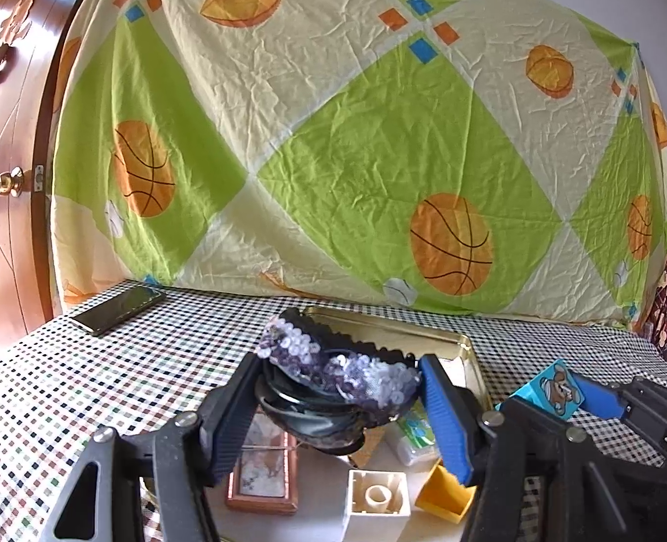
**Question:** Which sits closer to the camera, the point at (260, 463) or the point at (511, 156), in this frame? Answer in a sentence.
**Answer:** The nearer one is the point at (260, 463).

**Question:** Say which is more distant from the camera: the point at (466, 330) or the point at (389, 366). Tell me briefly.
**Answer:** The point at (466, 330), I'd say.

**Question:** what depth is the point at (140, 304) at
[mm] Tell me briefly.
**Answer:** Approximately 380 millimeters.

